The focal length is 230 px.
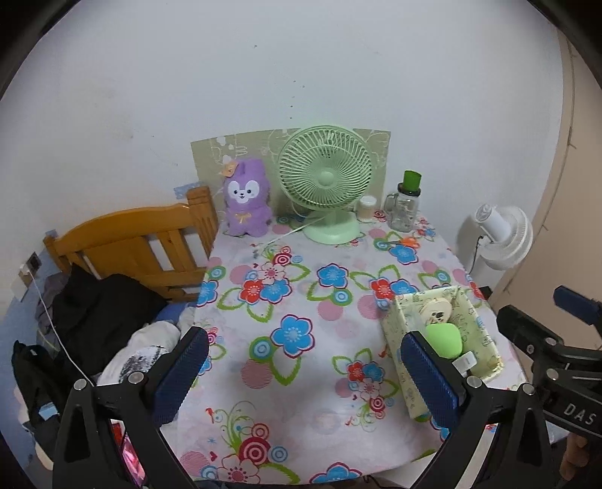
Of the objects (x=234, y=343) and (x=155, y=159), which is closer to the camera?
(x=234, y=343)

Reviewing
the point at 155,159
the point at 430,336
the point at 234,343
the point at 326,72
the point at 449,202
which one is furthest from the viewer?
the point at 449,202

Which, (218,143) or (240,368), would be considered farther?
(218,143)

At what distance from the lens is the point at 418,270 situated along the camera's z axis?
55.2 cm

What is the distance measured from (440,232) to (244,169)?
32.73 inches

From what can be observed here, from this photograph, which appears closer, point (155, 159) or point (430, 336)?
point (430, 336)

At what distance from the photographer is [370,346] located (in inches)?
16.10

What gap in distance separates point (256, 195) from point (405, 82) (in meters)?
0.570

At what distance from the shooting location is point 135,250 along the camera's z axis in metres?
0.727

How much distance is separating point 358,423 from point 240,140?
0.722m

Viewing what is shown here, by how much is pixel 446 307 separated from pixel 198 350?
17.17 inches

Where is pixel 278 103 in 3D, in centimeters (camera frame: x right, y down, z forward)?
(-6.7, -43.2, 51.8)

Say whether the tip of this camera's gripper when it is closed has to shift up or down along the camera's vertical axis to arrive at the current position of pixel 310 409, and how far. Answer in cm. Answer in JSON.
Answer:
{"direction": "down", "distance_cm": 20.8}

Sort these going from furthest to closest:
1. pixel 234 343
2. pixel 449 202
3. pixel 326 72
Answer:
pixel 449 202, pixel 326 72, pixel 234 343

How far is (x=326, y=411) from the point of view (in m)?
0.323

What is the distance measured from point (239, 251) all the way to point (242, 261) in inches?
1.85

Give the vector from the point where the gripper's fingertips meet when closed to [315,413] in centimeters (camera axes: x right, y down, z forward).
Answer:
(1.9, 21.3, 19.1)

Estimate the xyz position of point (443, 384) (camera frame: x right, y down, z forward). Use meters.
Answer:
(0.050, 0.043, 0.063)

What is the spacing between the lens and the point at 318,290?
0.521 m

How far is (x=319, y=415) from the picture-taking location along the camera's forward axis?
12.55 inches

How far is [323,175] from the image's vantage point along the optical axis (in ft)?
1.506

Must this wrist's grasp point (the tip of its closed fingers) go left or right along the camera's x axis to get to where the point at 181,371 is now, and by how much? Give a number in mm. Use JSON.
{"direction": "left", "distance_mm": 50}

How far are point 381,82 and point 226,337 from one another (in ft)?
2.525

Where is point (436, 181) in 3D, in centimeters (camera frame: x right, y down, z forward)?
(49.3, -30.2, 71.9)

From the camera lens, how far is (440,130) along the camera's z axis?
0.583m

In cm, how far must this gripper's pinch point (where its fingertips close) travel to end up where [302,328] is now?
33.1

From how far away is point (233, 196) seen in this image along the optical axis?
1.997 ft
